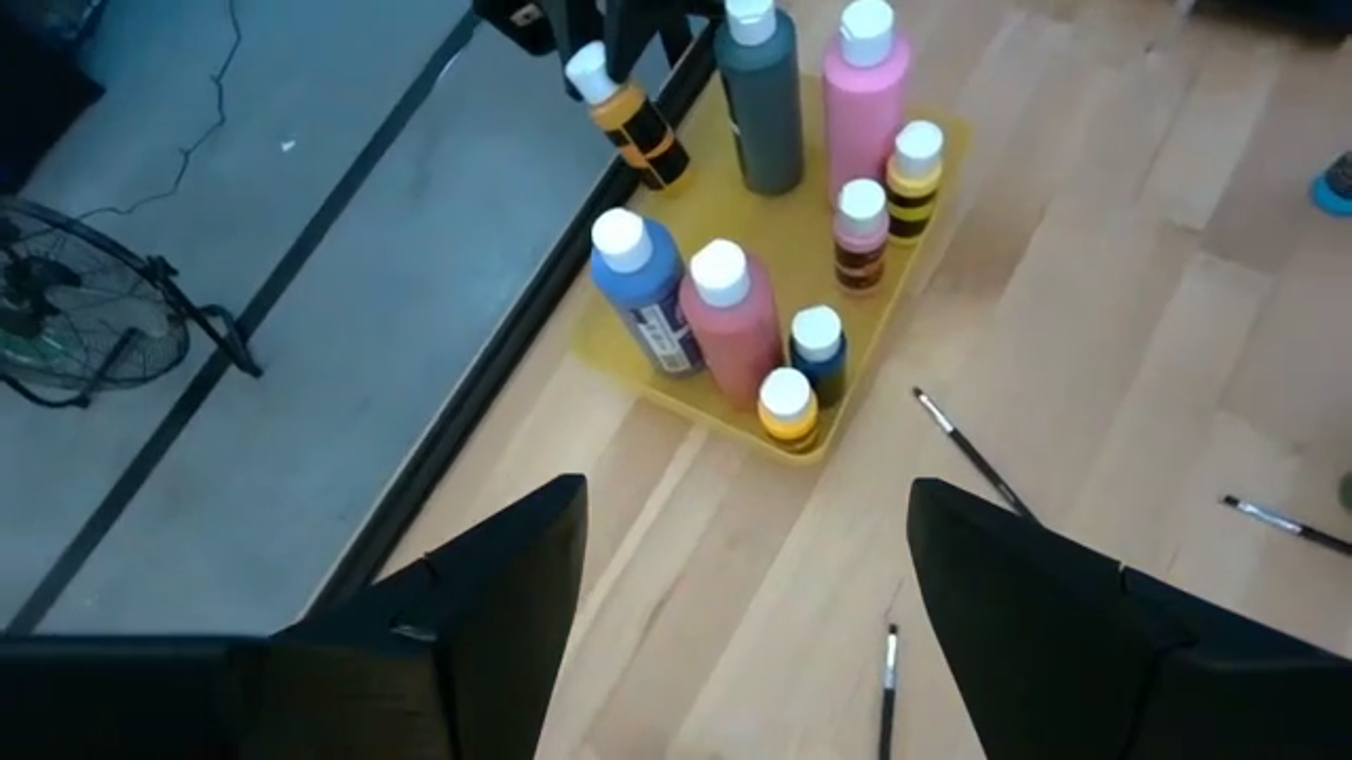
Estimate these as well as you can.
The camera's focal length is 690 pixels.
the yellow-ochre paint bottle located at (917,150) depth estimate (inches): 15.9
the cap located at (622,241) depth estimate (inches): 13.8
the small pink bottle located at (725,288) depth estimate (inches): 13.1
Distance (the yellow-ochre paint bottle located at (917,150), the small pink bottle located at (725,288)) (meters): 0.167
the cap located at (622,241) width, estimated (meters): 0.033
